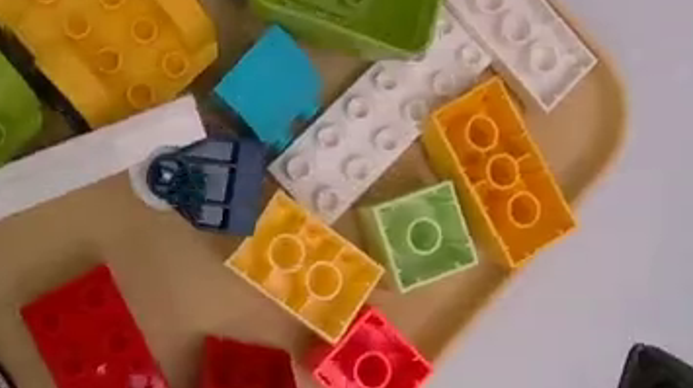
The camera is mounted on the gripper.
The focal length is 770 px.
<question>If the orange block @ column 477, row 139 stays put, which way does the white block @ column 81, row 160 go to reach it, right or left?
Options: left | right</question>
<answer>right</answer>
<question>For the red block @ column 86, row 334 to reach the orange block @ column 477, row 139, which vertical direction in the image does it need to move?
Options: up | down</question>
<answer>up</answer>
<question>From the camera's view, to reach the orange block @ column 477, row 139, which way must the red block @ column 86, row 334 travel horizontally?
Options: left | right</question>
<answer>right</answer>
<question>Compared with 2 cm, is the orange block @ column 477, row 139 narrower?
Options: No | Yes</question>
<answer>No</answer>
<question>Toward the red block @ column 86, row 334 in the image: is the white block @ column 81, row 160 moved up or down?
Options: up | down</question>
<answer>down</answer>
